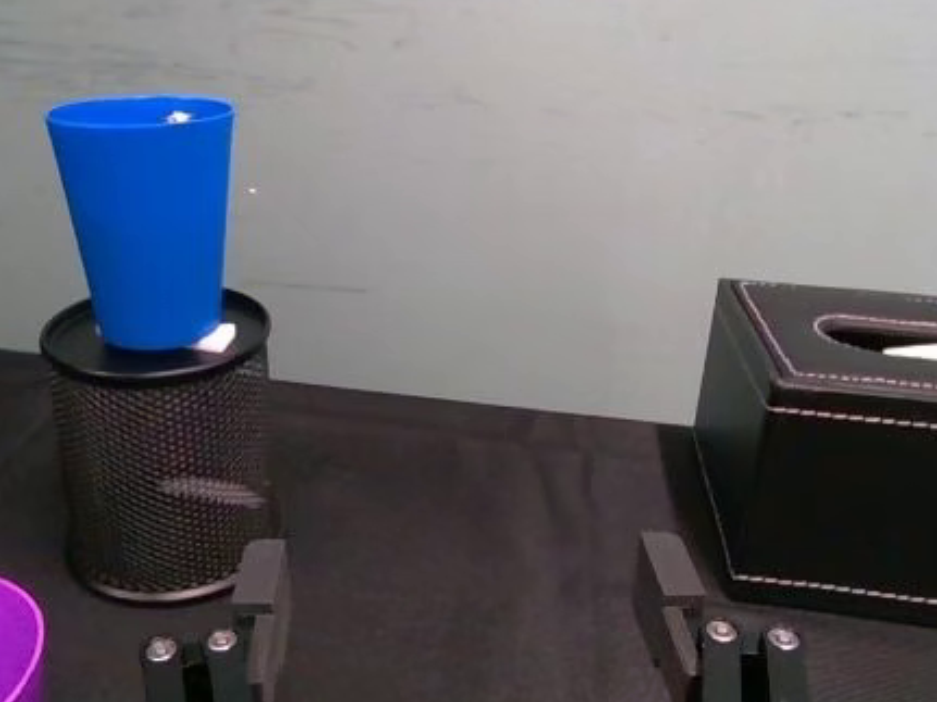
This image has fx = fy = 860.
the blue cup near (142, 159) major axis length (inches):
3.7
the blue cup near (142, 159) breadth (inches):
2.0
